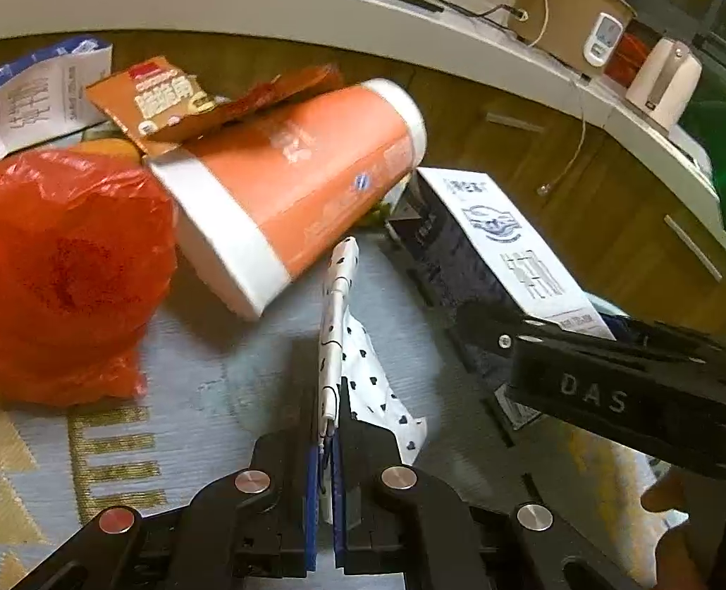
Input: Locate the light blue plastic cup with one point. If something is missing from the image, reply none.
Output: none
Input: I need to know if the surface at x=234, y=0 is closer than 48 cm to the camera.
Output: yes
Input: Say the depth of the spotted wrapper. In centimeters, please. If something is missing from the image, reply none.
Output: around 15.3 cm
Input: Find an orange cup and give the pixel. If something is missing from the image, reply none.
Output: x=299, y=180
